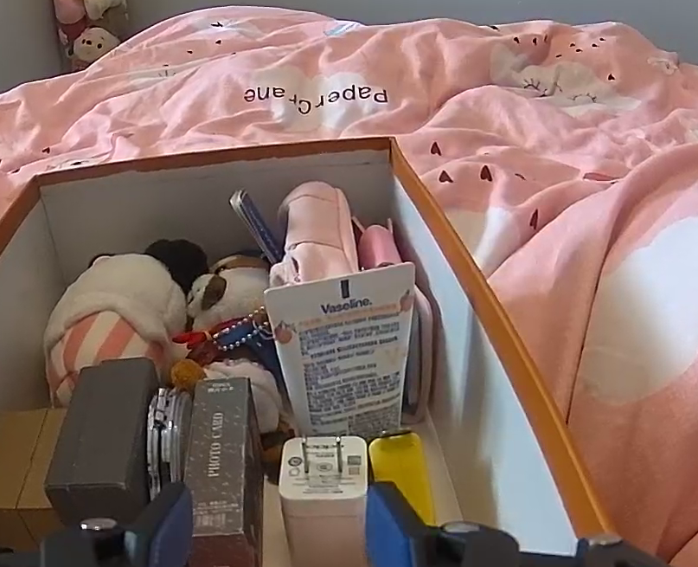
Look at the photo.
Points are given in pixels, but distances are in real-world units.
[INFO] dist the spot at pixel (137, 254) to the spot at pixel (490, 9): 196.4 cm
[INFO] sensor-to-spot at pixel (137, 254) distance: 35.7 cm
[INFO] more distant: the spot at pixel (605, 177) or the spot at pixel (490, 9): The spot at pixel (490, 9)
